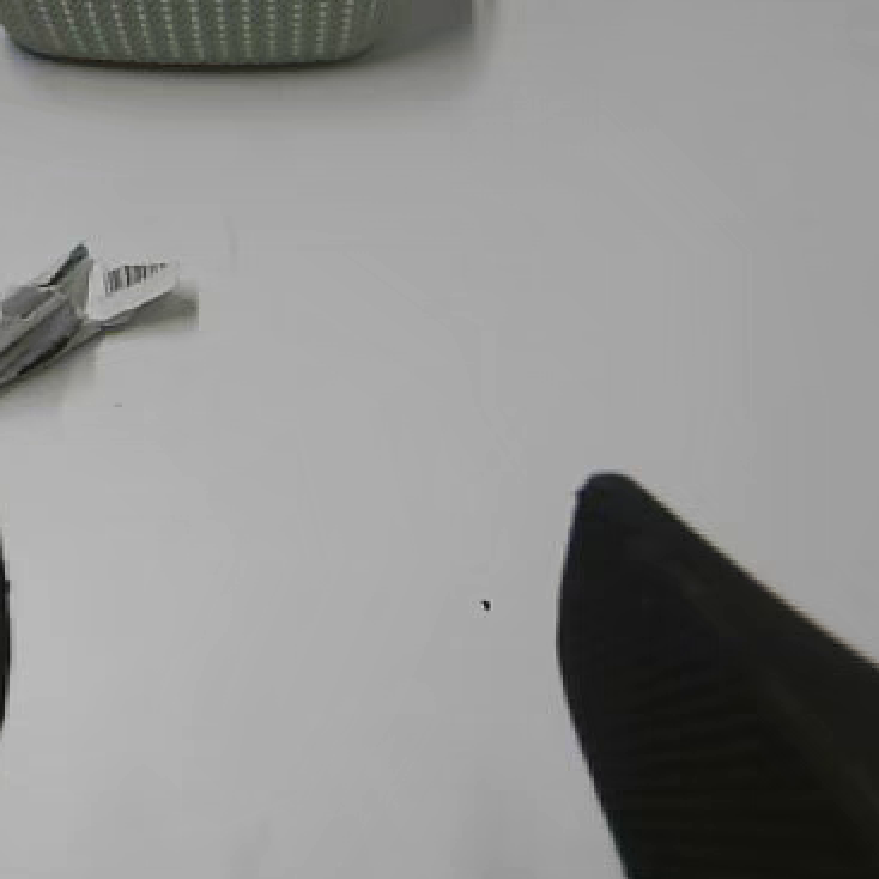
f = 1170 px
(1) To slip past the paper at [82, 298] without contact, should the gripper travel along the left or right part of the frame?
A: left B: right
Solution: B
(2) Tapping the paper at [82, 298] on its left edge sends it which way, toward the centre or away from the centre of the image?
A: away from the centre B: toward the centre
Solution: B
